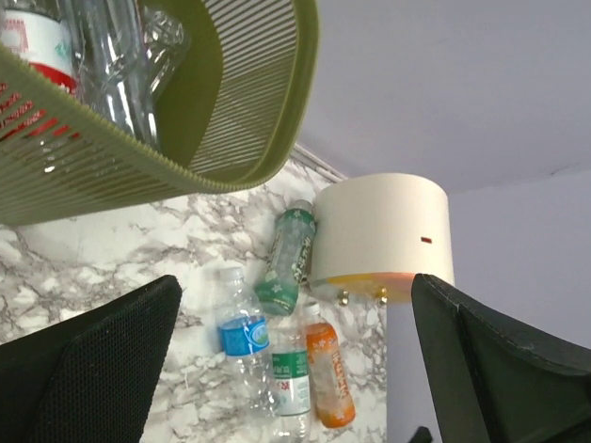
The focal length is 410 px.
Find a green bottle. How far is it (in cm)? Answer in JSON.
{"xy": [295, 230], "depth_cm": 67.3}
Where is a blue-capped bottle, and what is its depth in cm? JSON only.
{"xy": [239, 315], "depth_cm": 57.0}
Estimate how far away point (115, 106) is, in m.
0.306
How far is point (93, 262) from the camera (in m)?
0.453
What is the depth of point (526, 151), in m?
0.804
